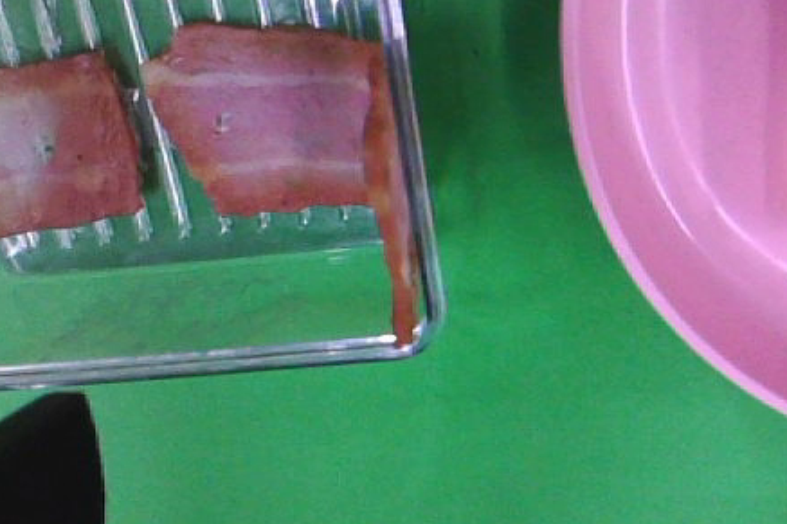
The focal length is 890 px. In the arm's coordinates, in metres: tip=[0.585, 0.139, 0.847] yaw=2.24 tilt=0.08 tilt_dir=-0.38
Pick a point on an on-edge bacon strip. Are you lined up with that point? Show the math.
On-edge bacon strip: pixel (26, 148)
Going straight down, the gripper lands at: (472, 164)
Error right in the image ≈ -0.115 m
Error up in the image ≈ 0.000 m
Image right, in the arm's axes = (cos(yaw), sin(yaw)) = (cos(2.24), sin(2.24)) = (-0.620, 0.784)
Image up, in the arm's axes = (-sin(yaw), cos(yaw)) = (-0.784, -0.620)
Move = error right × image right + error up × image up = -0.115 × (-0.620, 0.784) + 0.000 × (-0.784, -0.620) = (0.071, -0.090) m
New position = tip + move = (0.585, 0.139) + (0.071, -0.090) = (0.656, 0.049) m
Distance to move = √(0.071² + (-0.090)²) = 0.115 m
Lined up (within 0.02 m)? 0.115 ≥ 0.02, so no
